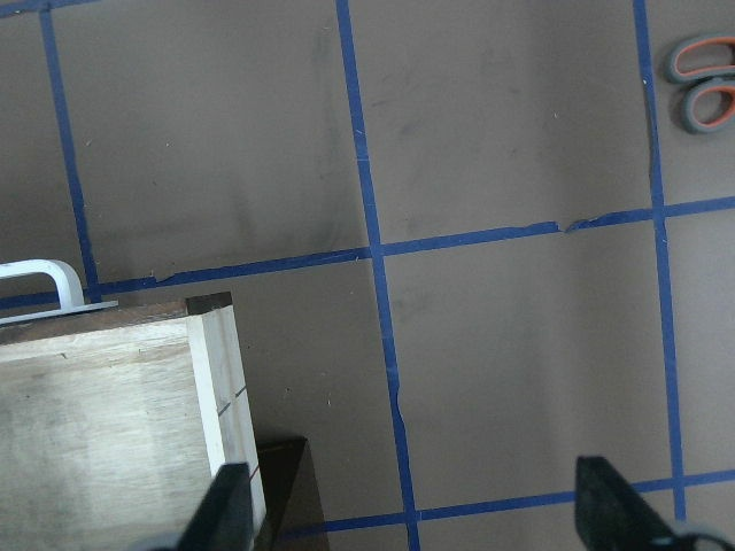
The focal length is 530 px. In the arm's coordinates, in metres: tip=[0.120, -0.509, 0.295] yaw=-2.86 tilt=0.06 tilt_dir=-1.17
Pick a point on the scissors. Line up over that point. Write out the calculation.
Scissors: at (716, 79)
Where the gripper would land: (389, 329)
Error right in the picture ~ 0.265 m
Error up in the picture ~ 0.199 m
Picture right, in the arm's axes = (cos(yaw), sin(yaw)) = (cos(-2.86), sin(-2.86)) = (-0.961, -0.278)
Picture up, in the arm's axes = (-sin(yaw), cos(yaw)) = (0.278, -0.961)
Move = error right * picture right + error up * picture up = 0.265 * (-0.961, -0.278) + 0.199 * (0.278, -0.961) = (-0.199, -0.265) m
Goal = tip + move = (0.120, -0.509) + (-0.199, -0.265) = (-0.079, -0.774) m
Length of the move = sqrt((-0.199)**2 + (-0.265)**2) = 0.331 m
Lined up before moving (within 0.02 m)? 0.331 >= 0.02, so no
